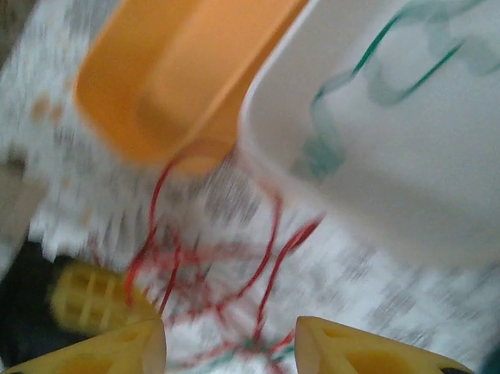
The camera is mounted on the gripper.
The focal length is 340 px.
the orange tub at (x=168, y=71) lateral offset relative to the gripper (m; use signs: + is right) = -0.057
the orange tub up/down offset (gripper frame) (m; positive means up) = 0.052
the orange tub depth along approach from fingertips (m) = 0.296
